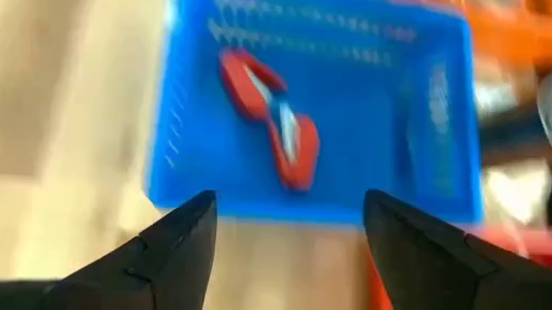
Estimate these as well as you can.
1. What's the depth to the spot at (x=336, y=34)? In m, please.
0.199 m.
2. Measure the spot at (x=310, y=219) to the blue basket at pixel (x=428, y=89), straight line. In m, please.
0.110 m.
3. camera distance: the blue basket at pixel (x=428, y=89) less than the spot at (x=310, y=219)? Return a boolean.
False
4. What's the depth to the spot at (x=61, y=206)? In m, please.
0.175 m.
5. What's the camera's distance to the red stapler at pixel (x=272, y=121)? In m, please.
0.199 m.
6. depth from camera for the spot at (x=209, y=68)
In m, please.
0.202 m.
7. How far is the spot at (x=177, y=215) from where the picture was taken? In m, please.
0.085 m.
